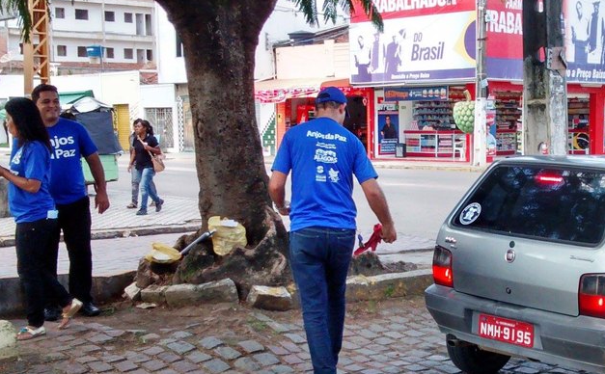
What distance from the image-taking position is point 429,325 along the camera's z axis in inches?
264

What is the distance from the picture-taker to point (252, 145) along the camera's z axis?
22.8ft

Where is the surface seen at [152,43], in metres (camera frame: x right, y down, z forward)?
(-12.21, -11.70, 64.61)

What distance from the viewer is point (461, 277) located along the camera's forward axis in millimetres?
5010

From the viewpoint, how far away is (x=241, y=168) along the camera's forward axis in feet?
22.6

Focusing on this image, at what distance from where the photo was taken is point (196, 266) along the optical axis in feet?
22.2

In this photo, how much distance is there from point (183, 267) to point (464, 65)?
72.8 feet

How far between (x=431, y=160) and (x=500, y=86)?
3.71 metres

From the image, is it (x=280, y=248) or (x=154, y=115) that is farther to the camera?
(x=154, y=115)

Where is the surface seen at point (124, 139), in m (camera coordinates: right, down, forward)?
(-9.74, -2.62, 43.46)

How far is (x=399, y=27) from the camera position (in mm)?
28969

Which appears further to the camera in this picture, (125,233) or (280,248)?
(125,233)

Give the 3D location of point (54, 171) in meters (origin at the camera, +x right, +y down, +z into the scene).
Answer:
(-1.95, -0.13, 6.23)

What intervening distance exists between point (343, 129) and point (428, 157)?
2587cm

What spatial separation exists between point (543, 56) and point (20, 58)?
54.3 m

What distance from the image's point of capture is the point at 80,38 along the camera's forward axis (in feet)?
204

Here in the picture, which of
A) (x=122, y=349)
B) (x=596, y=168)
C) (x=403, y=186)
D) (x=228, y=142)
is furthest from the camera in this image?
(x=403, y=186)

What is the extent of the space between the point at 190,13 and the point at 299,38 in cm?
2992

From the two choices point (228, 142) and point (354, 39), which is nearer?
point (228, 142)

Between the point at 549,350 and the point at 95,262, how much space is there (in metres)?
5.79

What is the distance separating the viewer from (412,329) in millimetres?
6550

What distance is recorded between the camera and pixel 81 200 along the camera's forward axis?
635cm

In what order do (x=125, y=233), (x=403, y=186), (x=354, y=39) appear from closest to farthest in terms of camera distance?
(x=125, y=233)
(x=403, y=186)
(x=354, y=39)
